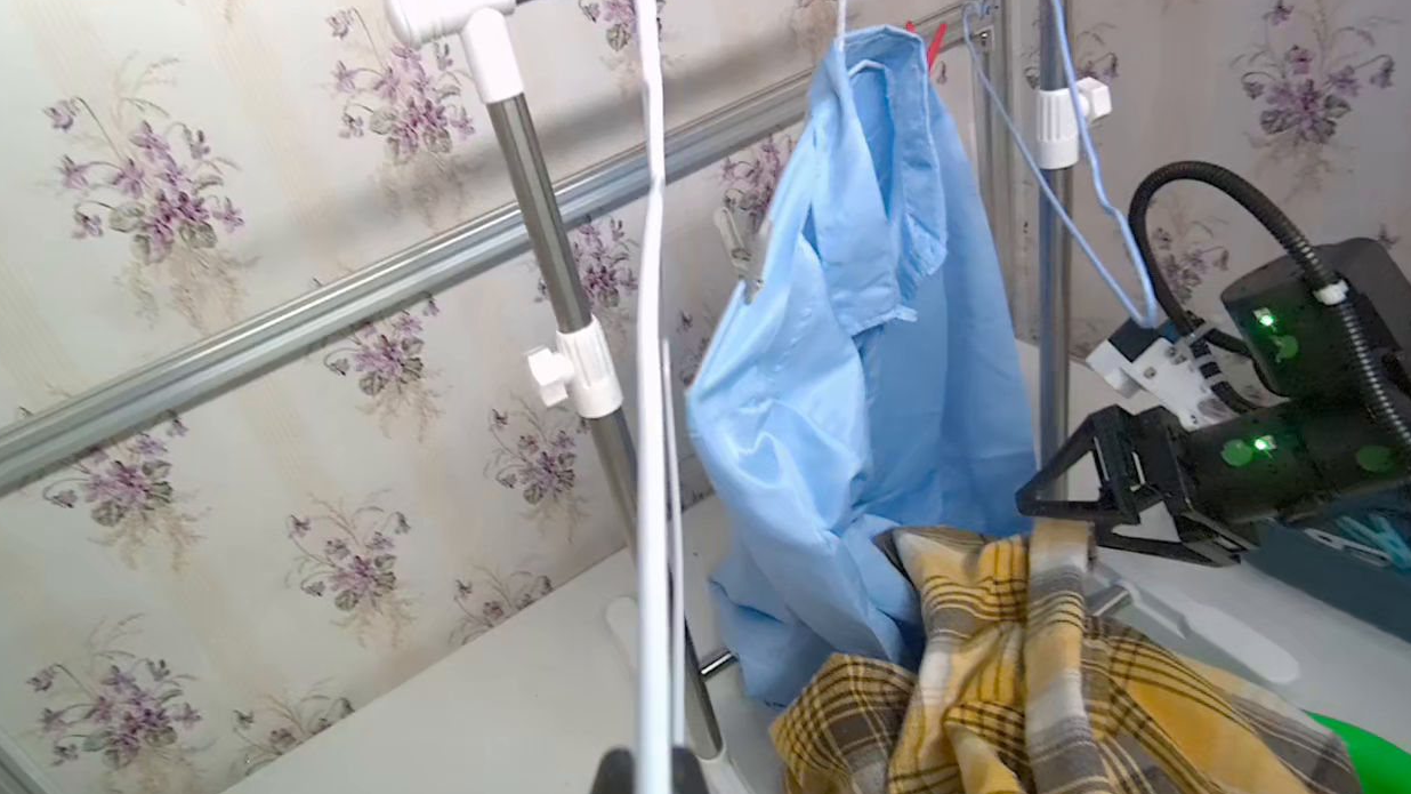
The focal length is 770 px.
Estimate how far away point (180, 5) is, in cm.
57.5
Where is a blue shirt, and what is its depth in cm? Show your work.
Pixel: (844, 321)
Endpoints: (812, 88), (895, 661)
Size in the image = √((895 − 812)² + (661 − 88)²) = 579 px
True size ≈ 34.1 cm
Distance from the camera = focal length × true size ÷ size in the image = 770 × 34.1 ÷ 579 = 45.3 cm
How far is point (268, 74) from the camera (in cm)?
61.6
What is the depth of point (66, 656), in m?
0.664
